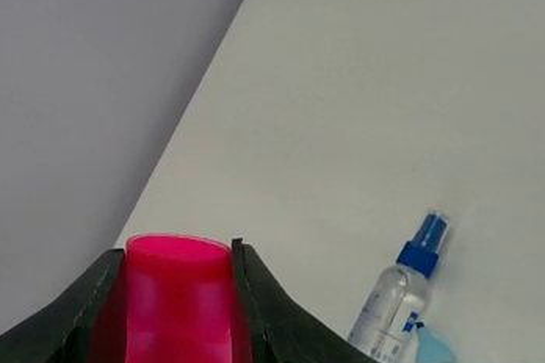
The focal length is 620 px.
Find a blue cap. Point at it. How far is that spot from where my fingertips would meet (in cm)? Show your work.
Where the fingertips would meet: pixel (180, 263), depth: about 14.9 cm
Blue cap: pixel (420, 255), depth: about 38.8 cm
Ahead = object depth - fingertip depth = 38.8 - 14.9 = 23.9 cm
Right of the fingertips: about 14.2 cm
Down from the fingertips: about 2.7 cm
Distance = sqrt(ahead^2 + right^2 + down^2) = sqrt(23.9^2 + 14.2^2 + 2.7^2) = 27.9 cm
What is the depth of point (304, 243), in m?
0.47
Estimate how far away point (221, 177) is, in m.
0.58
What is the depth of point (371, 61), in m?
0.51
